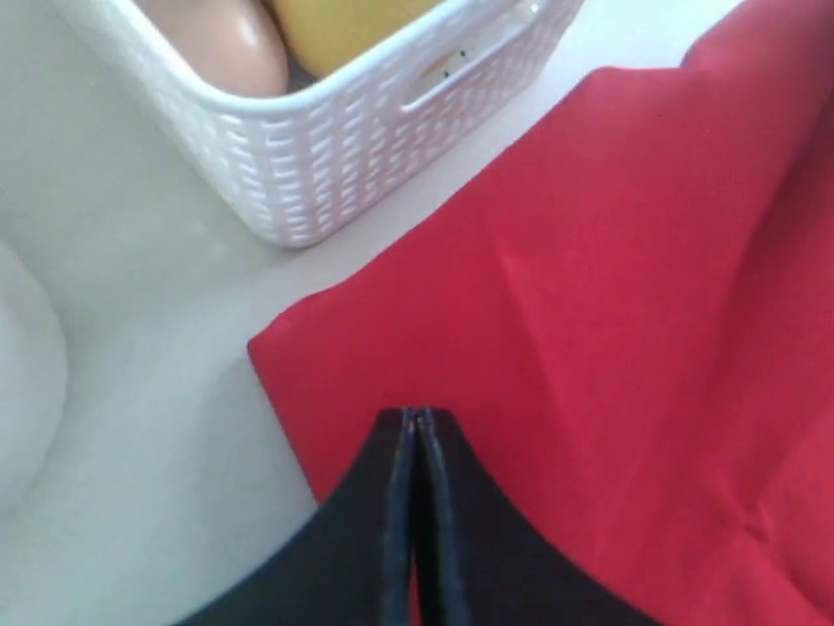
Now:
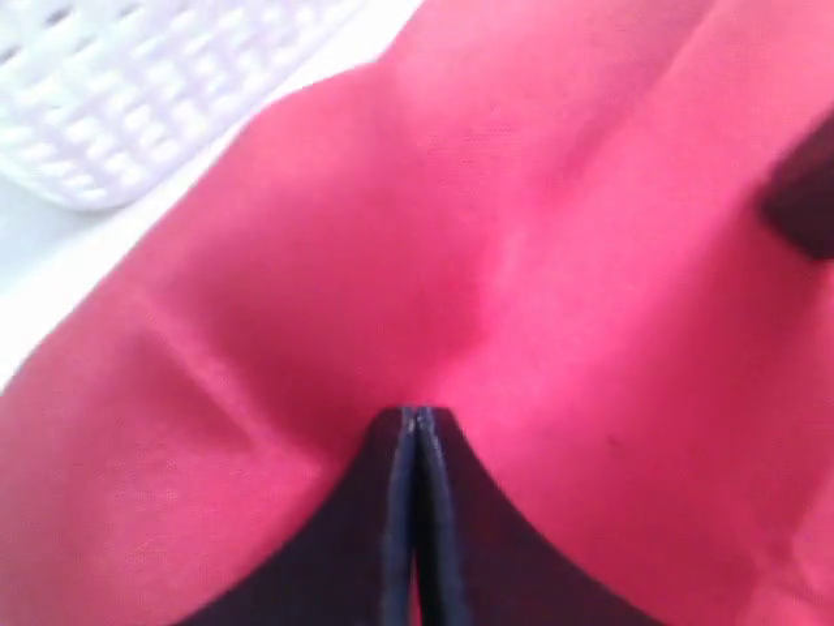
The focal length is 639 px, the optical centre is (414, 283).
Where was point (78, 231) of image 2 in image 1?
[276, 260]
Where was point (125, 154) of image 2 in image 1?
[327, 213]
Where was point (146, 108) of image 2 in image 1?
[350, 185]
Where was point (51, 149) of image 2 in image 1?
[298, 208]
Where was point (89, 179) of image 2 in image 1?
[302, 227]
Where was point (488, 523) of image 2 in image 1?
on the gripper
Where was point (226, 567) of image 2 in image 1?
hidden
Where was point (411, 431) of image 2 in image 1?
on the gripper
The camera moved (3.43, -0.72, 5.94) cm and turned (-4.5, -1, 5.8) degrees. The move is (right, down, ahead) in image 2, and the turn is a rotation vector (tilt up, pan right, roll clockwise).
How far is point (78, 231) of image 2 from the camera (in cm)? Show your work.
In image 1: (276, 260)
Lens distortion: small
Without the rotation = (276, 260) rotated by (4.5, 1, -5.8) degrees = (283, 223)
Shift in x = 283 - 78 = 205 px
Pixels from centre = 283 - 414 = -131 px
Depth = (focal length * move right - pixels from centre * move ahead) / shift = (639 * 3.43 - (-131) * 5.94) / 205 = (2191.77 - (-778.14)) / 205 = 2969.91 / 205 = 14.5 cm
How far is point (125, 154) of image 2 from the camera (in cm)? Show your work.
In image 1: (327, 213)
Lens distortion: small
Without the rotation = (327, 213) rotated by (4.5, 1, -5.8) degrees = (328, 171)
Shift in x = 328 - 125 = 203 px
Pixels from centre = 328 - 414 = -86 px
Depth = (focal length * move right - pixels from centre * move ahead) / shift = (639 * 3.43 - (-86) * 5.94) / 203 = (2191.77 - (-510.84)) / 203 = 2702.61 / 203 = 13.3 cm
